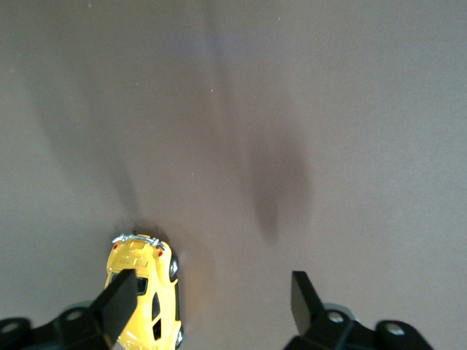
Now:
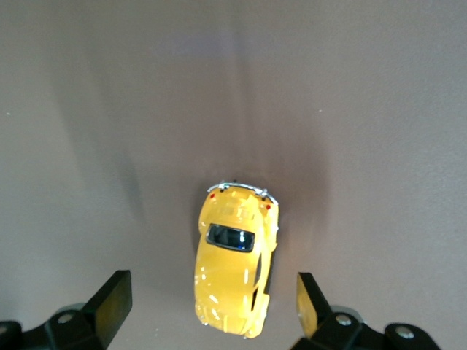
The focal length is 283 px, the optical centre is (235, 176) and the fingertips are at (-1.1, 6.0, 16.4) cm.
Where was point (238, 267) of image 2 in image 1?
[137, 306]
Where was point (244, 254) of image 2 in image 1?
[139, 297]
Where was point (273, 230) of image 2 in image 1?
[166, 271]
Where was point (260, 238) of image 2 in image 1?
[153, 280]
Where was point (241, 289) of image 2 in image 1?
[142, 324]
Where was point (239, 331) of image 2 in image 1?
out of view
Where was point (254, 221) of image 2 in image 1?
[147, 267]
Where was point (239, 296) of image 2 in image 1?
[142, 330]
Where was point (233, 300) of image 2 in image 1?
[138, 333]
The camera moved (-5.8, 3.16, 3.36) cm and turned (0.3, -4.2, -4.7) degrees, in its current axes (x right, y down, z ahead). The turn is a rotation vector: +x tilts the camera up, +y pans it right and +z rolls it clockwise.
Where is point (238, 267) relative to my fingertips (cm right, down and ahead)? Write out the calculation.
Match in image 1: (137, 306)
Lens distortion: small
Corrected for the turn = (137, 306) rotated by (-0.3, 4.2, 4.7) degrees = (149, 297)
Shift in x = 149 - 238 = -89 px
Pixels from centre = 149 - 235 = -86 px
Depth = (focal length * move right - pixels from centre * move ahead) / shift = (283 * (-5.8) - (-86) * 3.36) / (-89) = (-1641.4 - (-288.96)) / (-89) = -1352.44 / (-89) = 15.2 cm
Right of the camera = (x - centre x) * depth / focal length = (238 - 235) * 15.2 / 283 = 0.2 cm
Down from the camera = (y - centre y) * depth / focal length = (267 - 176) * 15.2 / 283 = 4.9 cm
From the fingertips = (right, down, depth) - fingertips = (0.2, 4.9, 15.2) - (-1.1, 6.0, 16.4) = (1.3, -1.1, -1.2) cm
If I closed now, would that point be between the fingertips? maybe
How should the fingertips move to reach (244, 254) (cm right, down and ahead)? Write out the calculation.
Match in image 1: (139, 297)
Lens distortion: small
Corrected for the turn = (139, 297) rotated by (-0.3, 4.2, 4.7) degrees = (152, 289)
Shift in x = 152 - 244 = -92 px
Pixels from centre = 152 - 235 = -83 px
Depth = (focal length * move right - pixels from centre * move ahead) / shift = (283 * (-5.8) - (-83) * 3.36) / (-92) = (-1641.4 - (-278.88)) / (-92) = -1362.52 / (-92) = 14.8 cm
Right of the camera = (x - centre x) * depth / focal length = (244 - 235) * 14.8 / 283 = 0.5 cm
Down from the camera = (y - centre y) * depth / focal length = (254 - 176) * 14.8 / 283 = 4.1 cm
From the fingertips = (right, down, depth) - fingertips = (0.5, 4.1, 14.8) - (-1.1, 6.0, 16.4) = (1.6, -1.9, -1.6) cm
If I closed now, would that point be between the fingertips? no
